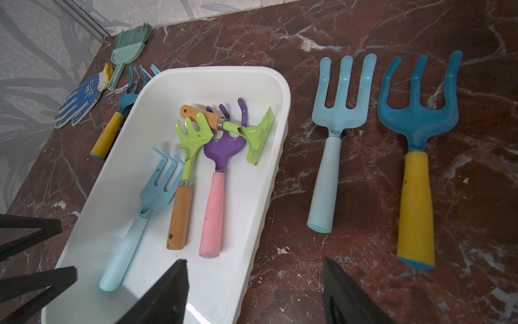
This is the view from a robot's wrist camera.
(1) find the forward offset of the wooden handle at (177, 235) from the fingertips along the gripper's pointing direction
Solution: 115mm
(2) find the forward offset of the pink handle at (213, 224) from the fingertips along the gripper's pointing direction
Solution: 110mm
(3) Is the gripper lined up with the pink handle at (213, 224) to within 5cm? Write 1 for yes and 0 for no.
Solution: 0
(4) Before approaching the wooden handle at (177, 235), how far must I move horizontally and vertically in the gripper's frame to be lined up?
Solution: left 104mm, then down 103mm
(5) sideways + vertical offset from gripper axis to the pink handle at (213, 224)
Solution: left 52mm, then down 79mm
